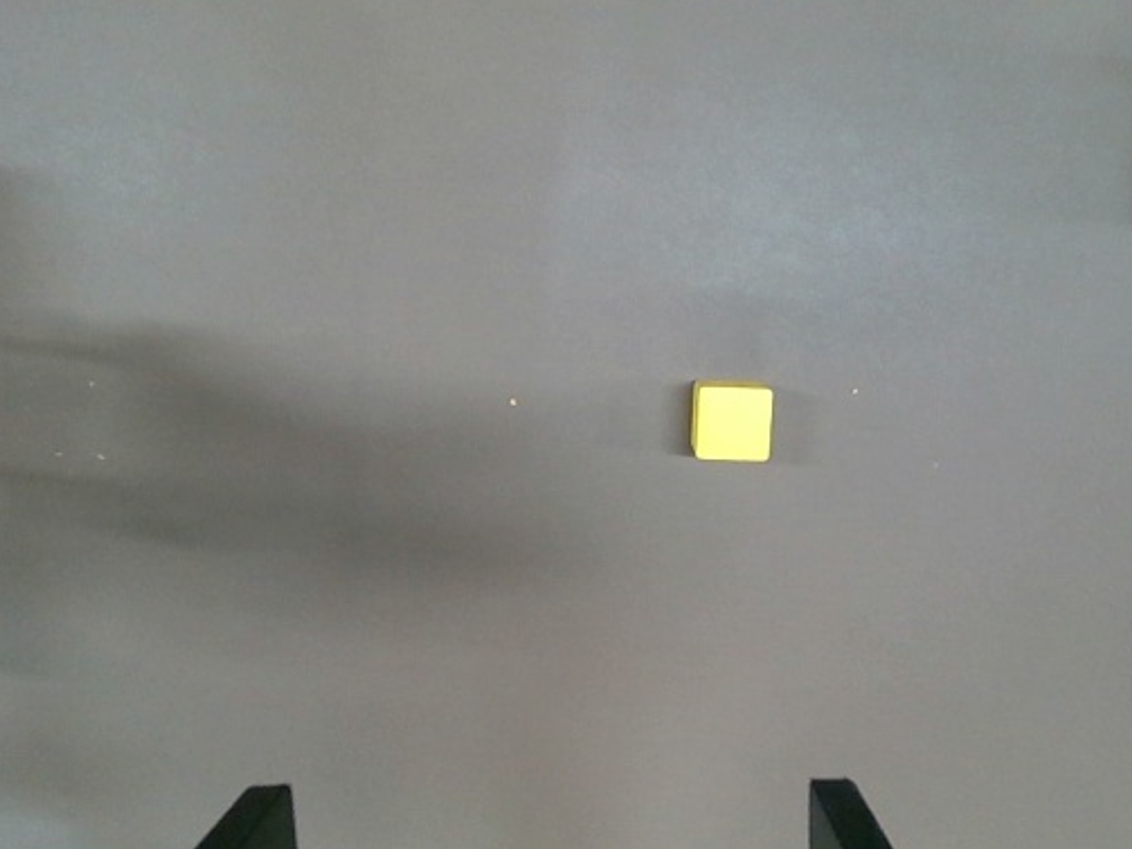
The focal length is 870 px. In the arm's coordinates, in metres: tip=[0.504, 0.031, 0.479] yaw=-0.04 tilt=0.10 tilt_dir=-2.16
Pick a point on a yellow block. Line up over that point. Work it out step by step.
Yellow block: pixel (732, 408)
Going straight down, the gripper lands at: (622, 432)
Error right in the image ~ 0.073 m
Error up in the image ~ 0.023 m
Image right, in the arm's axes = (cos(yaw), sin(yaw)) = (cos(-0.04), sin(-0.04)) = (0.999, -0.040)
Image up, in the arm's axes = (-sin(yaw), cos(yaw)) = (0.040, 0.999)
Move = error right * image right + error up * image up = 0.073 * (0.999, -0.040) + 0.023 * (0.040, 0.999) = (0.074, 0.020) m
New position = tip + move = (0.504, 0.031) + (0.074, 0.020) = (0.578, 0.051) m
Distance to move = sqrt(0.074**2 + 0.020**2) = 0.077 m
Lined up before moving (within 0.02 m)? 0.077 >= 0.02, so no
